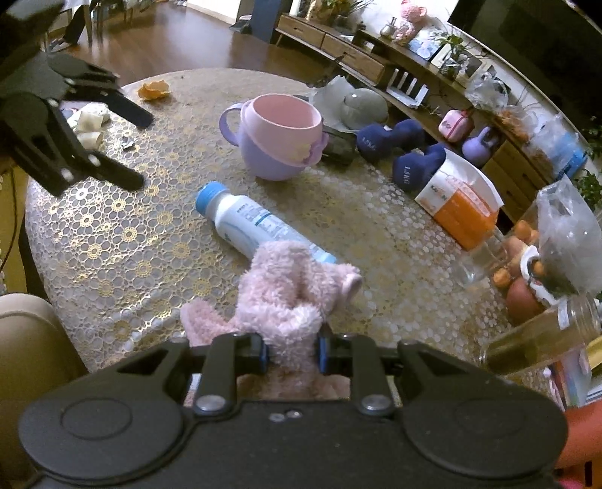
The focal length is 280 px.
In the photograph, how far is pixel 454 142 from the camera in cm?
136.2

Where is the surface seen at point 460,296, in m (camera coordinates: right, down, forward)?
(0.237, 0.056, 0.353)

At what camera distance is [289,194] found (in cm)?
35.9

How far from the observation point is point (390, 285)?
12.91 inches

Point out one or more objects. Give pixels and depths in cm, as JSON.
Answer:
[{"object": "bottle", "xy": [256, 226], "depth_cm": 25.9}, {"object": "orange-and-white pack", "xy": [463, 203], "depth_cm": 36.4}, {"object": "fluffy pink towel", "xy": [294, 286], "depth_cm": 12.9}]

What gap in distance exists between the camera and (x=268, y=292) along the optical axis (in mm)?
123

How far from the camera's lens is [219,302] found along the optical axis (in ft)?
0.861

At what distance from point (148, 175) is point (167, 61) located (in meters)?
1.895

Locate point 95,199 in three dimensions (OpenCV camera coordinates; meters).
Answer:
(-0.251, -0.073, 0.278)

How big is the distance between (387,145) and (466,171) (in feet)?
0.447

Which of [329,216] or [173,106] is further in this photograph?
[173,106]

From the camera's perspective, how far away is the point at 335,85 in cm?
46.5

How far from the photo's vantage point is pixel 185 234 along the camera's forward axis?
0.290 meters

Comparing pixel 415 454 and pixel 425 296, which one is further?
pixel 425 296

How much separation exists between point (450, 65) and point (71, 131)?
1815mm

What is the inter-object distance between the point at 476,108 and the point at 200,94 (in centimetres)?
139.3

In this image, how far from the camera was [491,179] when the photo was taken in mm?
1218

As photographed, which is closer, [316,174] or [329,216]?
[329,216]
